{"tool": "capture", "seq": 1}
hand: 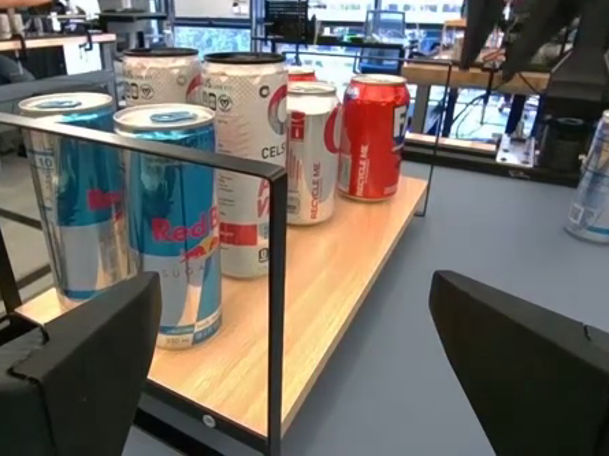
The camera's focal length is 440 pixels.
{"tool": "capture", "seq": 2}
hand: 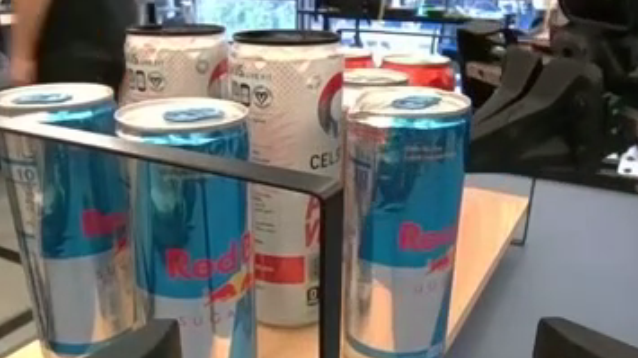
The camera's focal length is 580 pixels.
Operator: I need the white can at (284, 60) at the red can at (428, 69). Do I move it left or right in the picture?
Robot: right
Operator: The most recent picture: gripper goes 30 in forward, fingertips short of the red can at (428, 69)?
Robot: no
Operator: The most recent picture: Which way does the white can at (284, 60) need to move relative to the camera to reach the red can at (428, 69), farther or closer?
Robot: farther
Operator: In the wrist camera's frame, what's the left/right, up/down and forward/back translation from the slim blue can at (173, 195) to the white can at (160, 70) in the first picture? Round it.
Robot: left by 1 in; up by 3 in; forward by 3 in
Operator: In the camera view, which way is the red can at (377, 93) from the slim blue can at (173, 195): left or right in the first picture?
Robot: right
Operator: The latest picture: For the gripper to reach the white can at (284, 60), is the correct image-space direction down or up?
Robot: up
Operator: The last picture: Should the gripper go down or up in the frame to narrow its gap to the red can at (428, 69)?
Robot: up
